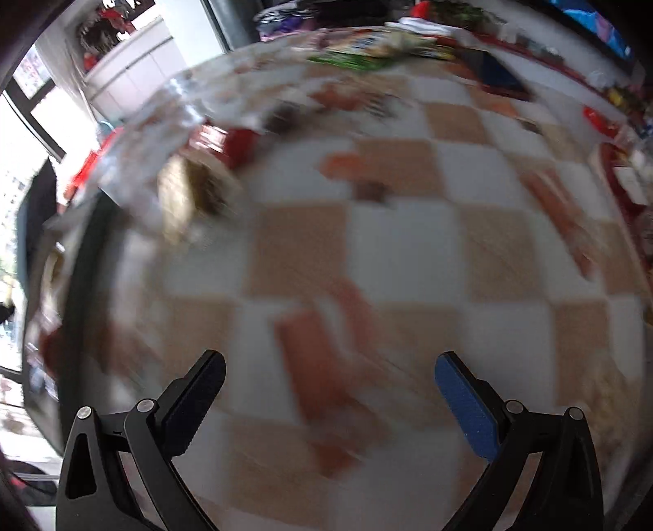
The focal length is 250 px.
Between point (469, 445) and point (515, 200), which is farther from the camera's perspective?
point (515, 200)

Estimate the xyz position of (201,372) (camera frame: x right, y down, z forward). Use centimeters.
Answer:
(-5.0, 4.2, 8.6)

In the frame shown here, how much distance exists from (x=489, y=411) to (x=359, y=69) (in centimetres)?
33.7

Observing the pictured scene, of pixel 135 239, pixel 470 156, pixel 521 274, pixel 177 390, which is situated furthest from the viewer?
pixel 135 239

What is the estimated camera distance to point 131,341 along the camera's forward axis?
0.472 feet

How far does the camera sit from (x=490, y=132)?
16.7cm

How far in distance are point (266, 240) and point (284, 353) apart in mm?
70

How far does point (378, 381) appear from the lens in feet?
0.37

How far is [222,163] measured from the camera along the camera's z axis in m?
0.19

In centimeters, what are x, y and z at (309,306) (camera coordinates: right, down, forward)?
(-0.9, 2.2, 13.3)

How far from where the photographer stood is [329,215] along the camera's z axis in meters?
0.15

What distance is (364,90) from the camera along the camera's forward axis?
212 millimetres

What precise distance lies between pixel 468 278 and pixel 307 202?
10.9 centimetres

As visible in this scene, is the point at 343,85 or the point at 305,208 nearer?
the point at 305,208

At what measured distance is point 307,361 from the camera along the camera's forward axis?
121 mm

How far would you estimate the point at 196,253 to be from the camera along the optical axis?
0.529 ft

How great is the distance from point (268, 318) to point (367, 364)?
0.06 meters

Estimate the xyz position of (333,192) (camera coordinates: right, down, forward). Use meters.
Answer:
(0.004, -0.047, 0.160)

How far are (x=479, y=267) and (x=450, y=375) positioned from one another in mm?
67

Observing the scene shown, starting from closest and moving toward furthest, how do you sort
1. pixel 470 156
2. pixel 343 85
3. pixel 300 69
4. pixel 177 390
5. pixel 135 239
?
pixel 177 390, pixel 470 156, pixel 135 239, pixel 343 85, pixel 300 69

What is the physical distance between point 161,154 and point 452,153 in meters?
0.31

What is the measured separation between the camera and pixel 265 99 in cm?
23.5

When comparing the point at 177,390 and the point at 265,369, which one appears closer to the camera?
the point at 177,390
